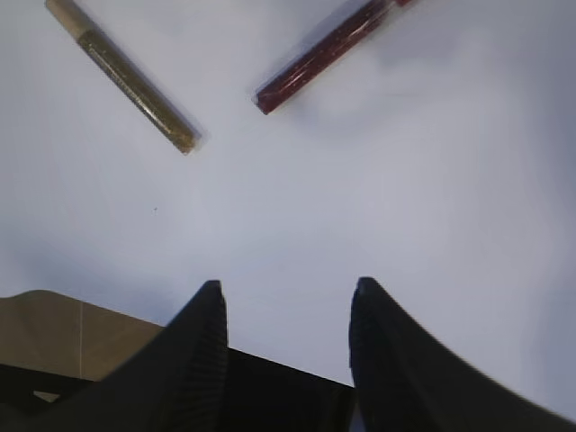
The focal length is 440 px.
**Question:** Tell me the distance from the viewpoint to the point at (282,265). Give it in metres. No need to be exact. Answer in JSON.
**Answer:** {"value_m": 0.32}

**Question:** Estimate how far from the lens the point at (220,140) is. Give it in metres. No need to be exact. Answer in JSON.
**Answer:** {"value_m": 0.30}

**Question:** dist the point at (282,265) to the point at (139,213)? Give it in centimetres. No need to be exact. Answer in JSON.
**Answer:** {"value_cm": 11}

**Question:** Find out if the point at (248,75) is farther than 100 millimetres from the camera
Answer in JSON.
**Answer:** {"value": true}

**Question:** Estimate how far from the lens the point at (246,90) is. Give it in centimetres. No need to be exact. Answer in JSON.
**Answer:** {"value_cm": 28}

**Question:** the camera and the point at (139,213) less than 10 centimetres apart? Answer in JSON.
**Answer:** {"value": false}

